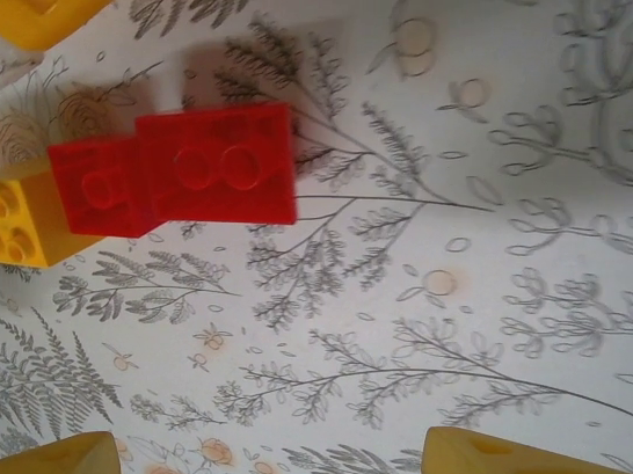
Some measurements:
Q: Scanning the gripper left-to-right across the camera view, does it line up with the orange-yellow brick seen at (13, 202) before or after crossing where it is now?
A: before
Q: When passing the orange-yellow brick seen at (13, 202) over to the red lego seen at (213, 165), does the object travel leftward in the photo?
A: no
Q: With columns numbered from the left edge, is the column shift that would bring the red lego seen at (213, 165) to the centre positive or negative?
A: positive
